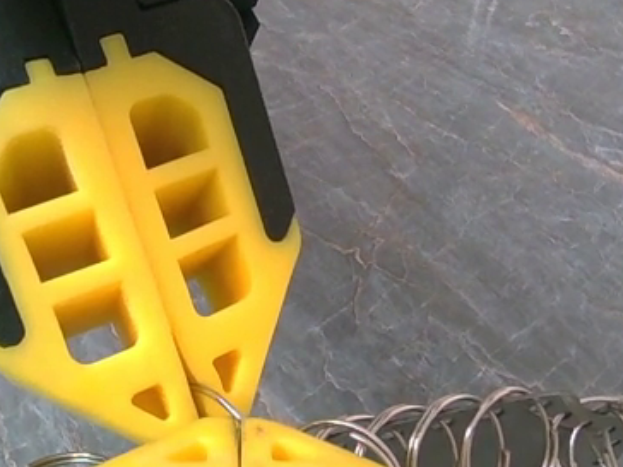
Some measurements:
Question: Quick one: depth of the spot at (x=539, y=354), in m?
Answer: It's roughly 0.319 meters from the lens.

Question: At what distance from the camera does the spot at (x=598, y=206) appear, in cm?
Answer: Close to 38.9 centimeters.

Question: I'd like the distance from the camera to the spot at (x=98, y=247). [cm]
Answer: It's about 10.1 centimeters away.

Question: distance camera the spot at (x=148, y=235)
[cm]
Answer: 10.0 centimeters, roughly.

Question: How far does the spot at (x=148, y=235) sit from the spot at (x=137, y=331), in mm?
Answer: Best guess: 14 millimeters.

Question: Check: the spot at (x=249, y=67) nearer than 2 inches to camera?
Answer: No.

